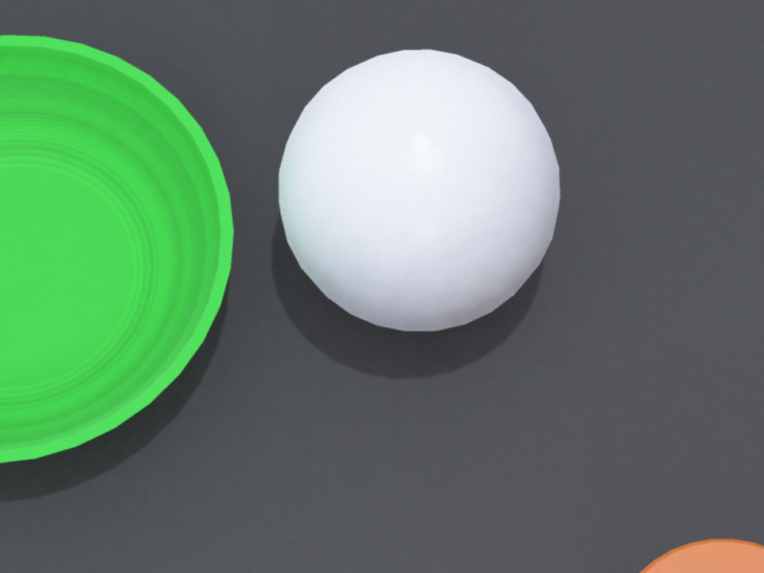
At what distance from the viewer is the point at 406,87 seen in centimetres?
54.5

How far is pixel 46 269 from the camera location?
0.60m

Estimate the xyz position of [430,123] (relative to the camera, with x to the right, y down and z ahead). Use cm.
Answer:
(1.1, -3.7, 53.9)

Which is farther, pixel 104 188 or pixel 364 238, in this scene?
pixel 104 188

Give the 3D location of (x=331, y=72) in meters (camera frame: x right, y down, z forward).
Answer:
(-0.013, -0.056, 0.621)

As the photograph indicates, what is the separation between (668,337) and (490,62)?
8.9cm

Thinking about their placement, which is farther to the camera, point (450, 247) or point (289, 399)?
point (289, 399)

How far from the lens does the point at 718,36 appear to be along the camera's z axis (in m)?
0.62

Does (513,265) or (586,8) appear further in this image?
(586,8)

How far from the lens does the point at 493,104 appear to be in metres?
0.55

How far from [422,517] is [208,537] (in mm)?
52

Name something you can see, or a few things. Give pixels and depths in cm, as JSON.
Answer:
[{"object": "ball", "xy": [419, 190], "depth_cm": 53.6}]

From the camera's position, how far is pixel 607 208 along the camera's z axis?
1.983 ft

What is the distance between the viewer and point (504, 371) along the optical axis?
588 millimetres

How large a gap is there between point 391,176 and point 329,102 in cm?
2.8

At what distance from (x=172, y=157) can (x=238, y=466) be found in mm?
80

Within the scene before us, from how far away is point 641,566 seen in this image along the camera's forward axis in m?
0.57

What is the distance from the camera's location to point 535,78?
62.0 centimetres
